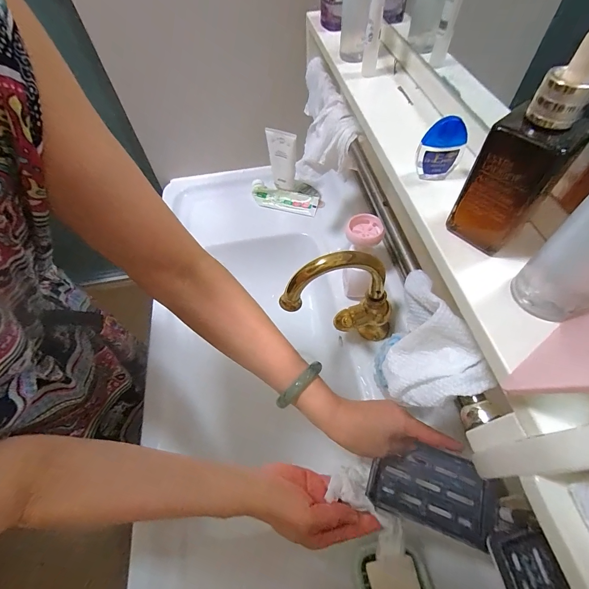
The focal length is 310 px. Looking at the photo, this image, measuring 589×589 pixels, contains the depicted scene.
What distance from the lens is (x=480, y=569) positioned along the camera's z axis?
383mm

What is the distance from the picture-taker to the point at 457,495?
343mm

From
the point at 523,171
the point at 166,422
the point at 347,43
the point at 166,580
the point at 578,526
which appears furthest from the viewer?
the point at 166,422

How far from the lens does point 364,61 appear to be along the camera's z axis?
1.392ft

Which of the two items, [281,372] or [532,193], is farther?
[281,372]

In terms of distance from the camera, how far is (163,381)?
0.55 meters

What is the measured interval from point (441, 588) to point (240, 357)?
0.38 metres

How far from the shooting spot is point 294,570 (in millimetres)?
417

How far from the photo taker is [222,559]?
0.42 meters

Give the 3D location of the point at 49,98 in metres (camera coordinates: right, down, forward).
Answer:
(-0.158, -0.127, 0.203)

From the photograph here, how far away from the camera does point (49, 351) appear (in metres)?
0.45

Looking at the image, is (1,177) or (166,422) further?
(166,422)

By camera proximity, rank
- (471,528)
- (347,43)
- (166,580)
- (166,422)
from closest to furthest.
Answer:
1. (471,528)
2. (166,580)
3. (347,43)
4. (166,422)

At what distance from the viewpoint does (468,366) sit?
26.5 centimetres

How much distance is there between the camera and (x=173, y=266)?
1.056 feet

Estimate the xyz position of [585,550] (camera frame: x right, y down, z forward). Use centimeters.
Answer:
(13.6, 11.9, 14.6)

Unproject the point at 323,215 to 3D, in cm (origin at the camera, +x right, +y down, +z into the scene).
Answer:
(7.1, -19.6, 77.7)

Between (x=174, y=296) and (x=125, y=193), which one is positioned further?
(x=174, y=296)

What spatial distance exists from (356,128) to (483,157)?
0.30 m

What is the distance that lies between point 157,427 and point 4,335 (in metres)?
0.31

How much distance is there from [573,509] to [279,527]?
25.2 cm

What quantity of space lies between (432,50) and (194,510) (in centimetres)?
64.3

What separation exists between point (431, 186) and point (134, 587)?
0.58m
